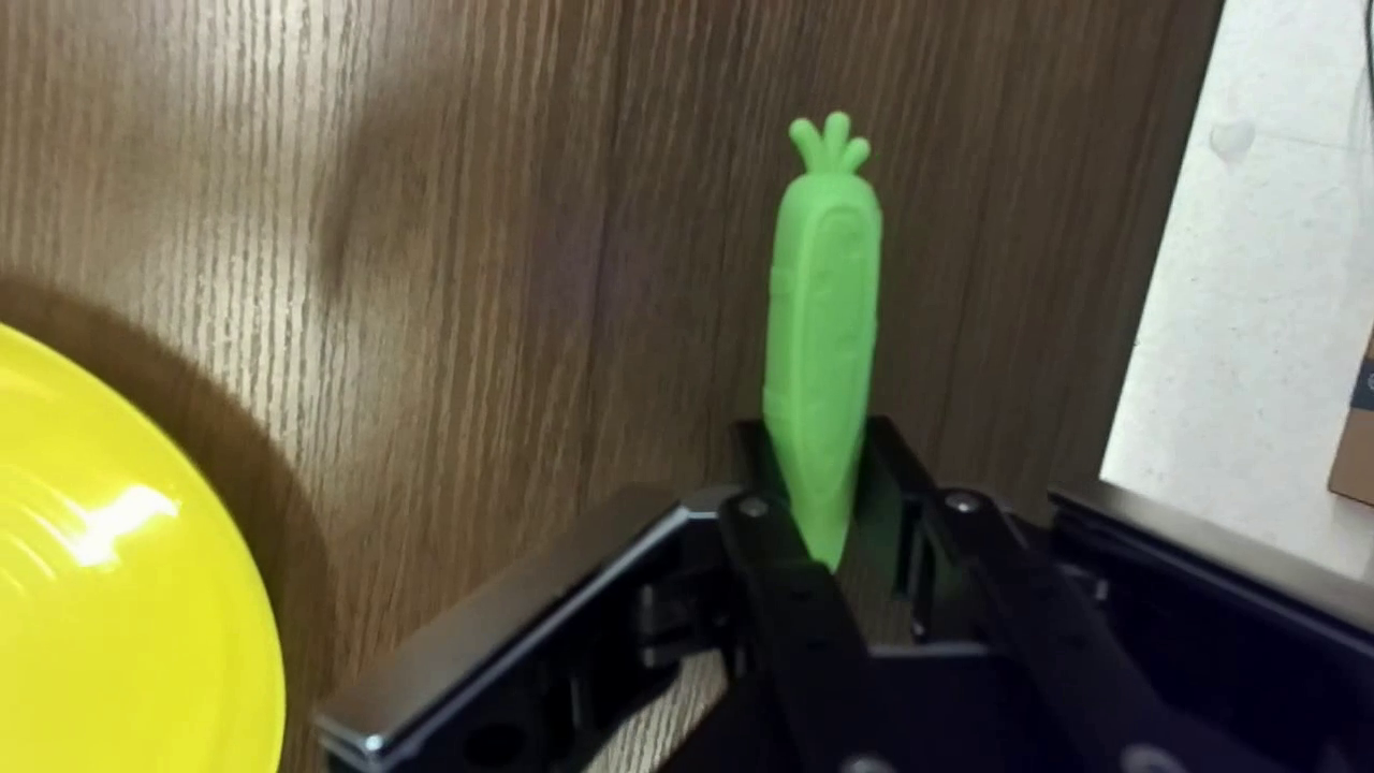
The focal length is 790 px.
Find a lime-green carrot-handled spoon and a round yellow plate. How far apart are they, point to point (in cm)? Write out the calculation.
Lime-green carrot-handled spoon: at (824, 311), depth ≈ 15.2 cm
Round yellow plate: at (119, 642), depth ≈ 19.3 cm
Offset in the image plane ≈ 18.3 cm
Depth offset = 19.3 - 15.2 = 4.1 cm
Straight-line distance = √(offset in the image plane² + depth offset²) = √(18.3² + 4.1²) = 18.8 cm
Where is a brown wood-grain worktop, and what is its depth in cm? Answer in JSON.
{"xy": [514, 267], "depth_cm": 18.7}
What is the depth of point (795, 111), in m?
0.188
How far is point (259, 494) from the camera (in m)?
0.189
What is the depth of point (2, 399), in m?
0.175
